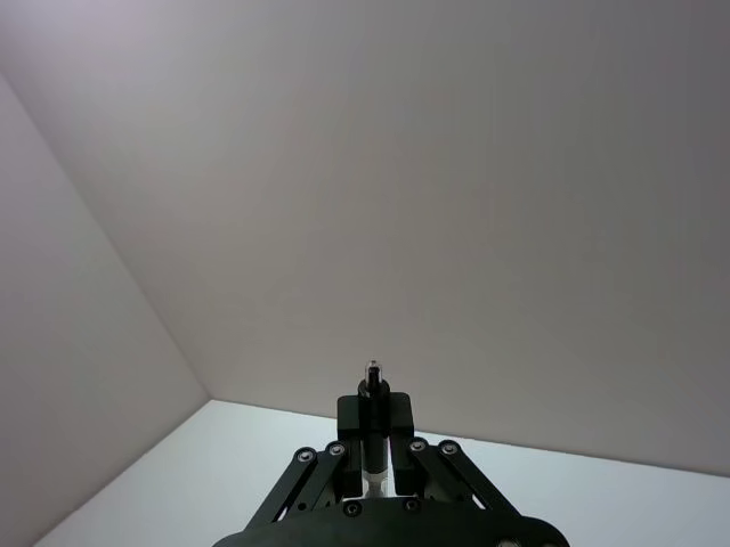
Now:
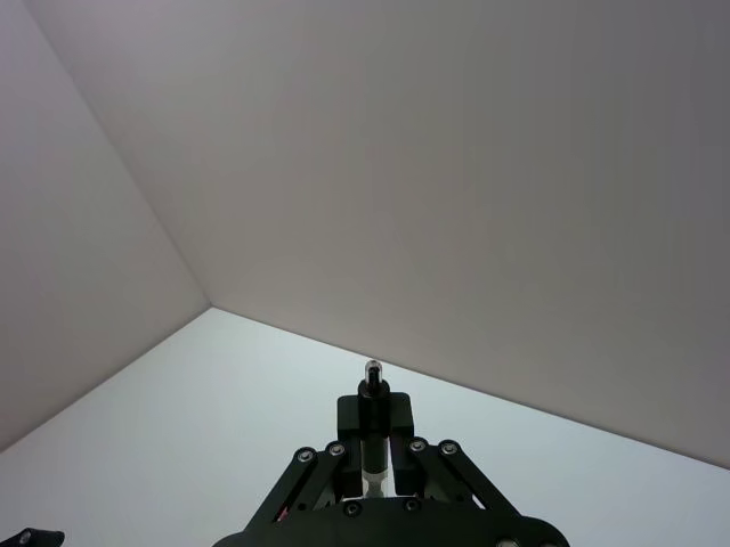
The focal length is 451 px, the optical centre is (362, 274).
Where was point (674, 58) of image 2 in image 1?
[592, 153]
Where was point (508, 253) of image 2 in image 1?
[493, 310]
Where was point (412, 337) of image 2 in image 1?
[415, 401]
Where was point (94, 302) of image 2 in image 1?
[97, 404]
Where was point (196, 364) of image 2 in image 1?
[203, 456]
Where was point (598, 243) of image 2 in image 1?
[564, 292]
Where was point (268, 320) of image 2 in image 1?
[271, 405]
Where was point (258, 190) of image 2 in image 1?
[263, 280]
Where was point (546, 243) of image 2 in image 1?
[524, 297]
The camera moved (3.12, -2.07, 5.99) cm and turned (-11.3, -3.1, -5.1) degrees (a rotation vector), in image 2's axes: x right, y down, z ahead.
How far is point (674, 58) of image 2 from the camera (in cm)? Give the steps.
In image 1: (592, 153)
Lens distortion: small
Without the rotation = (592, 153) rotated by (11.3, 3.1, 5.1) degrees = (658, 71)
Shift in x = 658 - 674 = -16 px
Pixels from centre = 658 - 362 = 296 px
Depth = (focal length * move right - pixels from centre * move ahead) / shift = (451 * 3.12 - 296 * 5.99) / (-16) = (1407.12 - 1773.04) / (-16) = -365.92 / (-16) = 22.9 cm
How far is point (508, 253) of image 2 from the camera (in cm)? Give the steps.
In image 1: (493, 310)
Lens distortion: small
Without the rotation = (493, 310) rotated by (11.3, 3.1, 5.1) degrees = (520, 234)
Shift in y = 234 - 253 = -19 px
Pixels from centre = 234 - 274 = -40 px
Depth = (focal length * move down - pixels from centre * move ahead) / shift = (451 * (-2.07) - (-40) * 5.99) / (-19) = (-933.57 - (-239.6)) / (-19) = -693.97 / (-19) = 36.5 cm
